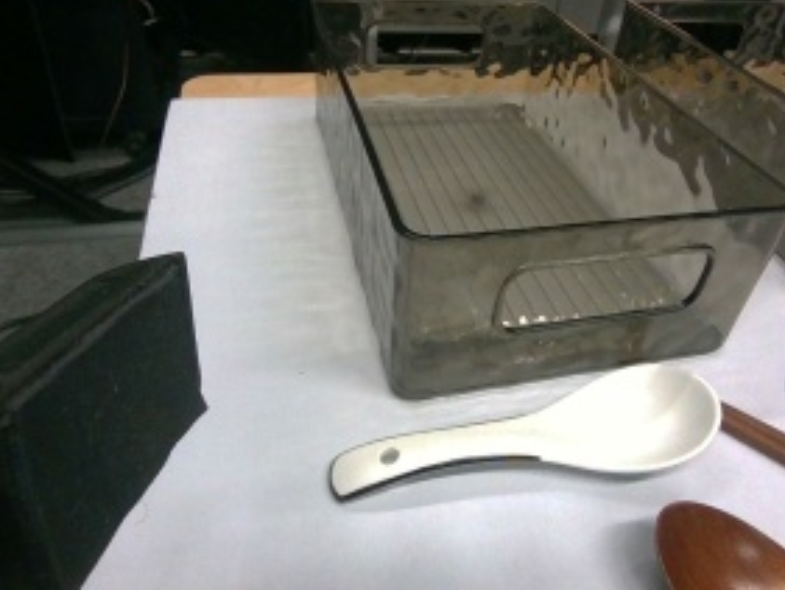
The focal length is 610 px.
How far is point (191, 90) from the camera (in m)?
0.477
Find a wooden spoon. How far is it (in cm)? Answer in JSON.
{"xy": [716, 555], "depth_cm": 17.2}
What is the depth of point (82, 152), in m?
1.449
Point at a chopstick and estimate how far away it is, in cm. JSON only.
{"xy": [778, 445], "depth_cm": 22.2}
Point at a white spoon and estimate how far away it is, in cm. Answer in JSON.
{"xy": [635, 423], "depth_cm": 21.6}
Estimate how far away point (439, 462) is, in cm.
19.5
